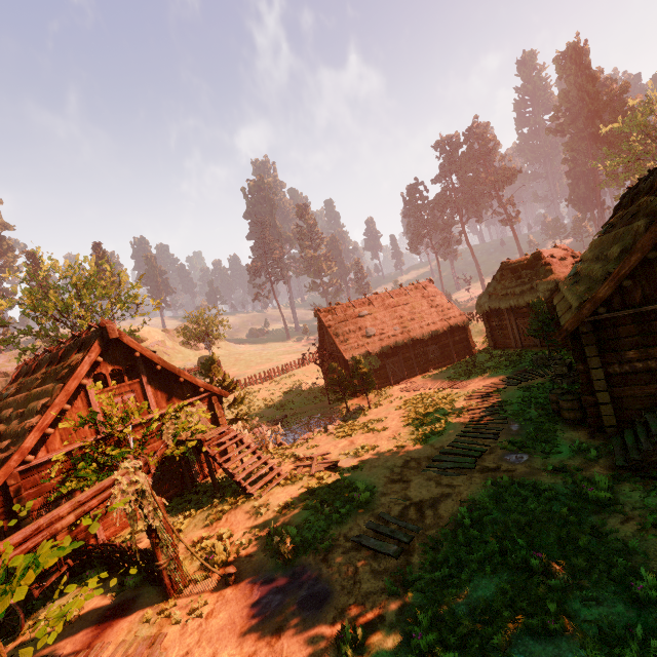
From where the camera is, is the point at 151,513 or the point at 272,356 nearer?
the point at 151,513

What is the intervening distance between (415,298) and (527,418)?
20.0 m

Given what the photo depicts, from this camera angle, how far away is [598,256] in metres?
14.0

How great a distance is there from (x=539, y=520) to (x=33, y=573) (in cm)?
876

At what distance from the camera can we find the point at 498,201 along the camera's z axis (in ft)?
240

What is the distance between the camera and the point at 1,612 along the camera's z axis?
2.35m

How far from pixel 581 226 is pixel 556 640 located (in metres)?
97.9

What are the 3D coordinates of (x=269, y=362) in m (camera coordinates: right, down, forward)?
(-9.82, 5.72, 54.66)

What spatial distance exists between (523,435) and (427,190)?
75.4 meters

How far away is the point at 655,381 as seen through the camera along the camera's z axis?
955 centimetres

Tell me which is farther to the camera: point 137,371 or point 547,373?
point 547,373

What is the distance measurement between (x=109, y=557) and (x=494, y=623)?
1062cm

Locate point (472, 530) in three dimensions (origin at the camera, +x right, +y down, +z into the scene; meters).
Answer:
(3.27, 4.58, 7.46)

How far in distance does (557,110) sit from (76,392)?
9062 centimetres

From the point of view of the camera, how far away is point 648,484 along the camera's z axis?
7664 mm

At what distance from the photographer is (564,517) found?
7.10 m

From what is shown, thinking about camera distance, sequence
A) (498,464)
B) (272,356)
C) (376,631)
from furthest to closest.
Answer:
(272,356) → (498,464) → (376,631)

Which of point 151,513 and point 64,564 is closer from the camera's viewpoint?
point 151,513

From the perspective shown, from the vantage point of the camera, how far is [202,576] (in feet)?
28.8

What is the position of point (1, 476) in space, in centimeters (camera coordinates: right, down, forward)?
(-1012, 459, 1016)

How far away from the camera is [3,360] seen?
49.8m

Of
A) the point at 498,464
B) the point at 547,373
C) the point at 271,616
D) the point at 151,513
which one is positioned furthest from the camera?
the point at 547,373

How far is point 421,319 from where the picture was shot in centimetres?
2967
